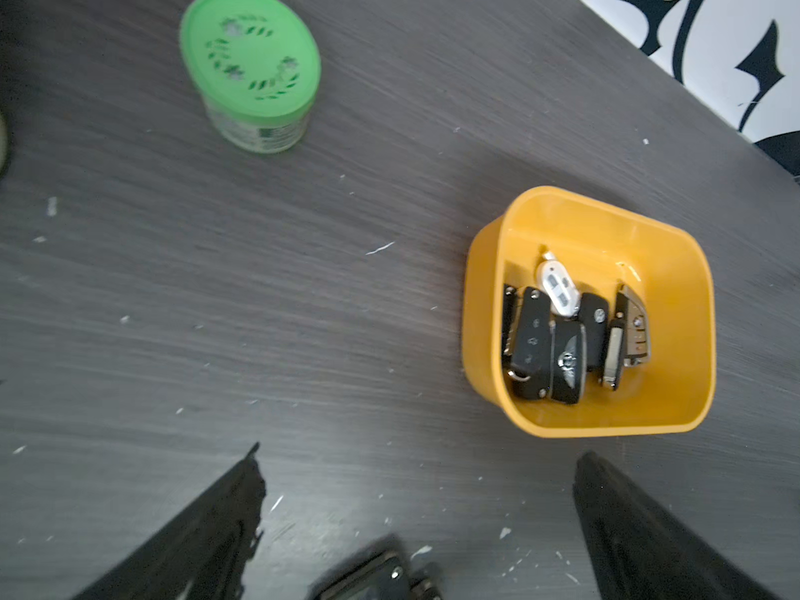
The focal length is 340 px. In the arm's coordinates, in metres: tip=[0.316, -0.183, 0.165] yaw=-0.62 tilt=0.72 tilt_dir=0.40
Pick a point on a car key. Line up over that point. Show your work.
Car key: pixel (592, 315)
Going straight down, the gripper lands at: (324, 397)
Error right in the image ~ 0.236 m
Error up in the image ~ 0.055 m
Image right, in the arm's axes = (cos(yaw), sin(yaw)) = (cos(-0.62), sin(-0.62)) = (0.814, -0.581)
Image up, in the arm's axes = (-sin(yaw), cos(yaw)) = (0.581, 0.814)
Move = error right * image right + error up * image up = 0.236 * (0.814, -0.581) + 0.055 * (0.581, 0.814) = (0.224, -0.092) m
Target = tip + move = (0.316, -0.183) + (0.224, -0.092) = (0.540, -0.275) m
Distance to move = sqrt(0.224**2 + (-0.092)**2) = 0.242 m
Already lined up (within 0.02 m)? 0.242 >= 0.02, so no
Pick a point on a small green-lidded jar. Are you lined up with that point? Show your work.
Small green-lidded jar: pixel (249, 48)
Going straight down, the gripper lands at: (324, 397)
Error right in the image ~ -0.055 m
Error up in the image ~ 0.184 m
Image right, in the arm's axes = (cos(yaw), sin(yaw)) = (cos(-0.62), sin(-0.62)) = (0.814, -0.581)
Image up, in the arm's axes = (-sin(yaw), cos(yaw)) = (0.581, 0.814)
Move = error right * image right + error up * image up = -0.055 * (0.814, -0.581) + 0.184 * (0.581, 0.814) = (0.062, 0.182) m
Target = tip + move = (0.316, -0.183) + (0.062, 0.182) = (0.378, -0.001) m
Distance to move = sqrt(0.062**2 + 0.182**2) = 0.192 m
Lined up (within 0.02 m)? 0.192 >= 0.02, so no
